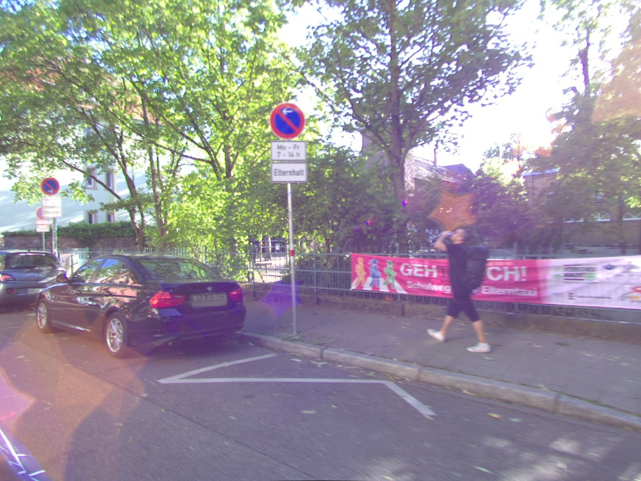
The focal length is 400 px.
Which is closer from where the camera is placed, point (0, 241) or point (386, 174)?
point (386, 174)

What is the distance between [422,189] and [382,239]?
182 centimetres

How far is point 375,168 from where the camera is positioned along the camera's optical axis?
35.1 ft

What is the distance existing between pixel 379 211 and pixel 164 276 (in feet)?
13.4

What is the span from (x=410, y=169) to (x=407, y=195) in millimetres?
615

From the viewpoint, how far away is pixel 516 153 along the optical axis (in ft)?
223

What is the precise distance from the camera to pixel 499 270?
5.07 meters

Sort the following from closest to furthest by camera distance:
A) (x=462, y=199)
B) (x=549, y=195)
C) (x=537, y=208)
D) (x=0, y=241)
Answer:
1. (x=537, y=208)
2. (x=462, y=199)
3. (x=549, y=195)
4. (x=0, y=241)

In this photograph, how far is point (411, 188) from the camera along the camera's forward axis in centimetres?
926

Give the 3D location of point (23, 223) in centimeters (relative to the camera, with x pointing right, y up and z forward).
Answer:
(-2026, 113, 2727)

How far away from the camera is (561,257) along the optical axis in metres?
5.89

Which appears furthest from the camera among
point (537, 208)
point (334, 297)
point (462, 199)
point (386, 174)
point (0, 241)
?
point (0, 241)

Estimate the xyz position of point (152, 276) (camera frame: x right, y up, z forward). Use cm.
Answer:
(-236, -50, 562)

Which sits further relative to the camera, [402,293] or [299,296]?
[299,296]

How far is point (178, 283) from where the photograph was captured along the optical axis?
5.23 metres

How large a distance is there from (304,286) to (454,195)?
12.9 ft

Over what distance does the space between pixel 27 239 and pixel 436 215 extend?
2683cm

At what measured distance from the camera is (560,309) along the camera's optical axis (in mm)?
6415

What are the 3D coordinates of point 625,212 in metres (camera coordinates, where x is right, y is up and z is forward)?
(5.47, 0.48, 7.16)

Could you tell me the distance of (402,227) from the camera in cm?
809

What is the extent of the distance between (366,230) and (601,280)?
3917 millimetres

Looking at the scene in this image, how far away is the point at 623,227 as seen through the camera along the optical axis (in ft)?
20.3
